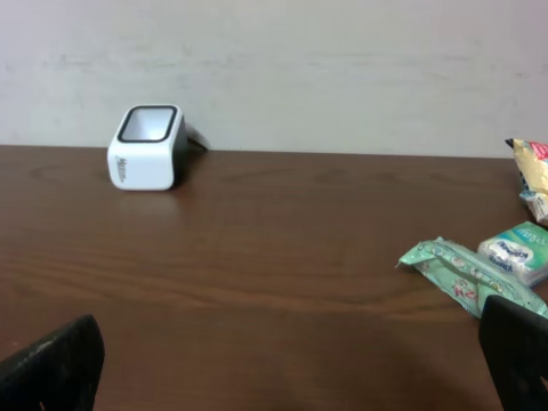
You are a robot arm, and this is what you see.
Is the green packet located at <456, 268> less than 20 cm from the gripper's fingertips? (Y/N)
N.

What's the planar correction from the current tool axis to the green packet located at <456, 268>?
Right 14.5 cm; down 10.5 cm.

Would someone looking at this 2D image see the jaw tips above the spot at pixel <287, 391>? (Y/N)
Y.

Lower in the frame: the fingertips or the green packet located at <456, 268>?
The fingertips.

